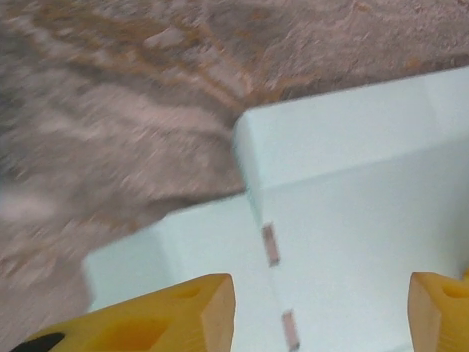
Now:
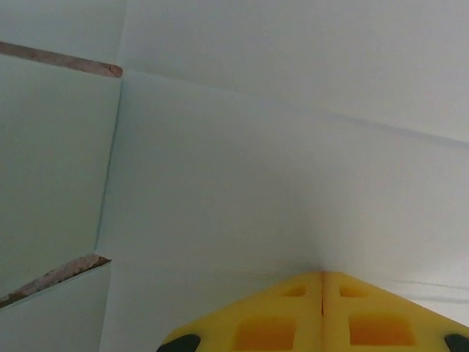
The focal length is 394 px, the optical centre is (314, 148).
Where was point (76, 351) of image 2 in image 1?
out of view
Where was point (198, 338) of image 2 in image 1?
on the gripper
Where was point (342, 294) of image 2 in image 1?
on the gripper
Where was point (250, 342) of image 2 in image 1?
on the gripper
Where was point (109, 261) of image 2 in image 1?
out of view
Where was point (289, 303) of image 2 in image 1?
on the gripper
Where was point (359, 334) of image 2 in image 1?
on the gripper
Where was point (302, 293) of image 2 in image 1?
on the gripper
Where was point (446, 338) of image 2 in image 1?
on the gripper
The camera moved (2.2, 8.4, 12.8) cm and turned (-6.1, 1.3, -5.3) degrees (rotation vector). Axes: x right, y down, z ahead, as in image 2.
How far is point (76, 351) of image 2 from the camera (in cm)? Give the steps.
In image 1: out of view, so can't triangulate
Depth by eye ≈ 8.7 cm
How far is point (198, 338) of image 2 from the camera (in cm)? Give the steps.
In image 1: it moves with the camera, so can't triangulate
Depth by eye ≈ 6.2 cm
